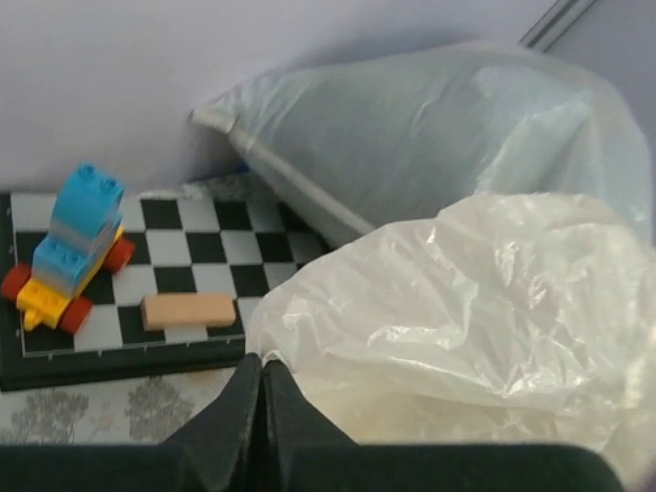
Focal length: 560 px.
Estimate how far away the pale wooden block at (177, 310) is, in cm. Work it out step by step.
Real span ≈ 7.9 cm
Opposite edges: (141, 313), (235, 307)
Apparent span = √((235 - 141)² + (313 - 307)²) = 94 px
Distance = focal length · real span / apparent span = 560 · 7.9 / 94 = 47.1 cm
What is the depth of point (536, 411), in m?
0.17
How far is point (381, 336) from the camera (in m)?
0.15
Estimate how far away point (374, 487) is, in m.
0.03
